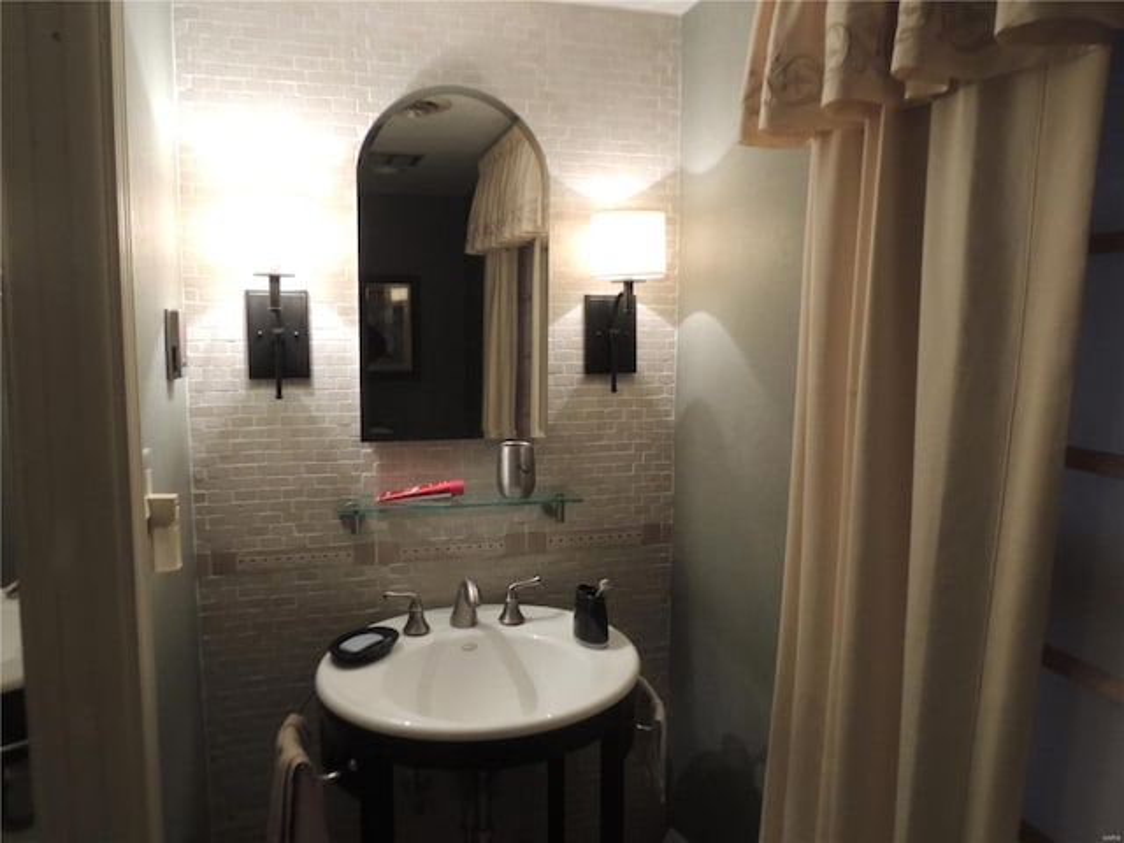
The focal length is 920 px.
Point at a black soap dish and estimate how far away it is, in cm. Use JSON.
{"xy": [362, 645], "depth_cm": 175.3}
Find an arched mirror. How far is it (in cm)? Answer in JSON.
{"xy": [452, 271], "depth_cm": 191.3}
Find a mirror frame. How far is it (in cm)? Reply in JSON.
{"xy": [418, 348], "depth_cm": 191.2}
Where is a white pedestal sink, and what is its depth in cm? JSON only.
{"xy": [482, 680], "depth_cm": 182.4}
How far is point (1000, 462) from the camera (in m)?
1.160
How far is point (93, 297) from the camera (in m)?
1.093
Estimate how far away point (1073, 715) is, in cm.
118.8
